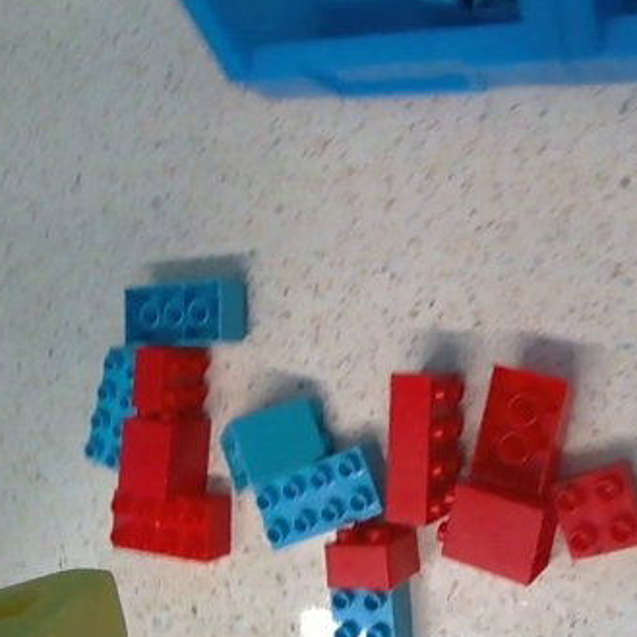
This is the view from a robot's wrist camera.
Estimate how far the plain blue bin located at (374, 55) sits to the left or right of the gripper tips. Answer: 1.9 cm to the left
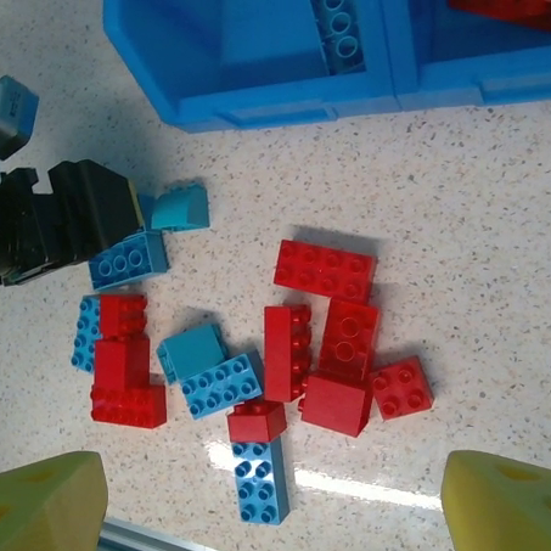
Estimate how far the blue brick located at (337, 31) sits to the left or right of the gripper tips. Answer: 4.3 cm to the right
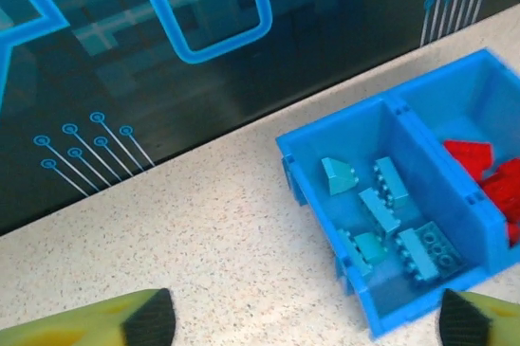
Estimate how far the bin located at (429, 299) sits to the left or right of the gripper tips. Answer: 12.7 cm to the right
